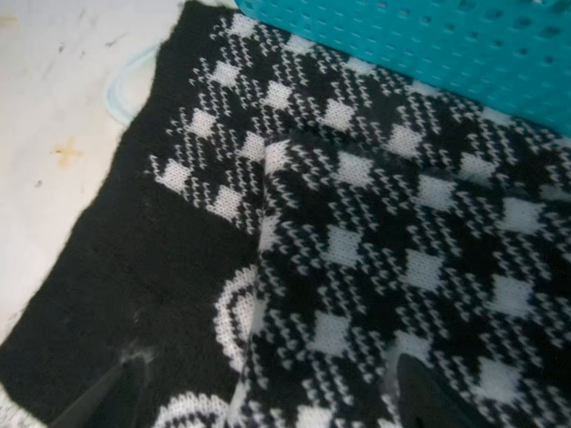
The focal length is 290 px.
Please say distance from gripper finger tip until the teal basket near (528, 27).
17.1 centimeters.

